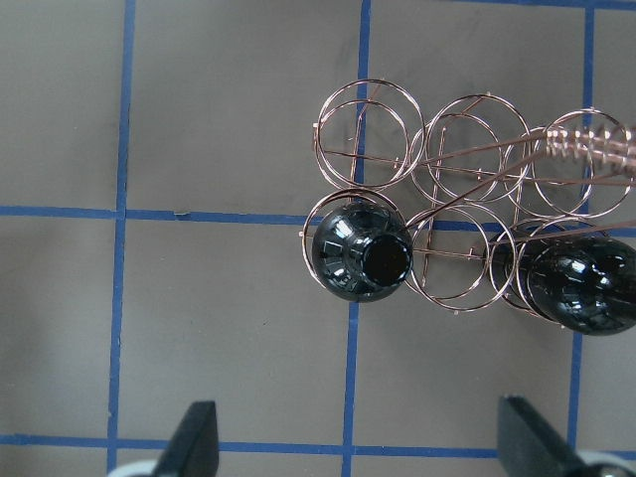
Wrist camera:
[request] depth of the spot at pixel 150,369
[reply] approx. 0.472m
[request] Given 0.34m, is the spot at pixel 485,112 nearer the camera than that? True or false?
[reply] false
[request] What's the distance to the spot at pixel 111,86 from the camera position?
[reply] approx. 0.466m
[request] distance from camera to the spot at pixel 298,422?
[reply] approx. 0.476m
